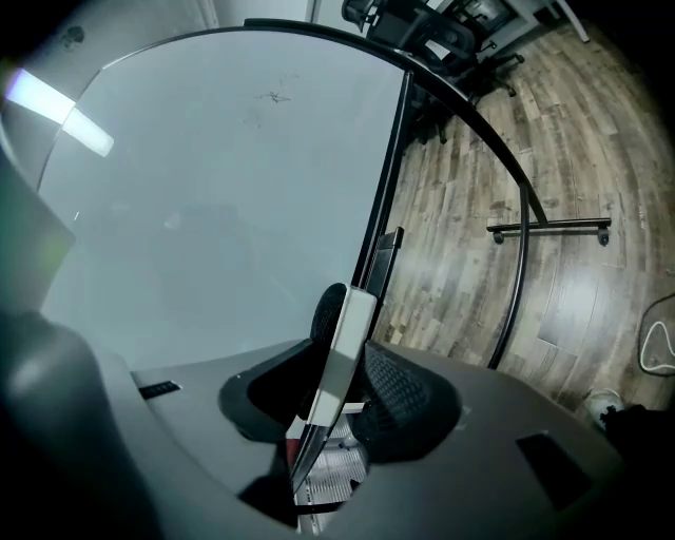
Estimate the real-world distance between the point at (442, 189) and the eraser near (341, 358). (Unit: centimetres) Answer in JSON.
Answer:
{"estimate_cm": 135.8}
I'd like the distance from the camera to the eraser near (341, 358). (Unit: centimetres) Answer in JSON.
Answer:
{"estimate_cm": 8.8}
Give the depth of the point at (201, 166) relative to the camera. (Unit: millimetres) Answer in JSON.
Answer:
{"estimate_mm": 106}
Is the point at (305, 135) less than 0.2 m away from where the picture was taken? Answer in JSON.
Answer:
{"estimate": true}
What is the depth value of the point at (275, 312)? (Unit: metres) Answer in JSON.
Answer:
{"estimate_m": 0.135}
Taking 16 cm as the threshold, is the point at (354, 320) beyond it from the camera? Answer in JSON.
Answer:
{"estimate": false}
